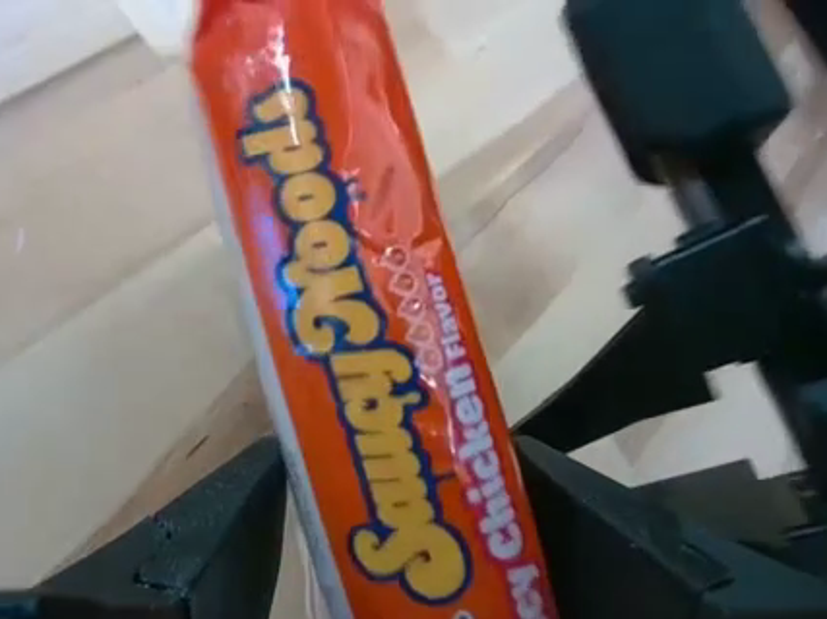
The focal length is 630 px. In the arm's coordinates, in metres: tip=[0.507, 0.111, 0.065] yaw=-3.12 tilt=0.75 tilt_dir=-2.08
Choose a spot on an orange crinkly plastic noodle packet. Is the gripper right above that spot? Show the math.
Orange crinkly plastic noodle packet: at (365, 368)
Going straight down, the gripper lands at: (275, 487)
Offset right in the picture ≈ -0.022 m, after correcting for the viewing angle (in raw pixels, the point is right of the landing spot)
Offset up in the picture ≈ 0.006 m
Picture right, in the arm's axes = (cos(yaw), sin(yaw)) = (cos(-3.12), sin(-3.12)) = (-1.000, -0.022)
Picture up, in the arm's axes = (-sin(yaw), cos(yaw)) = (0.022, -1.000)
Move = offset right × picture right + offset up × picture up = -0.022 × (-1.000, -0.022) + 0.006 × (0.022, -1.000) = (0.022, -0.006) m
New position = tip + move = (0.507, 0.111) + (0.022, -0.006) = (0.529, 0.105) m
Distance to move = √(0.022² + (-0.006)²) = 0.023 m
Lined up (within 0.02 m)? 0.023 ≥ 0.02, so no
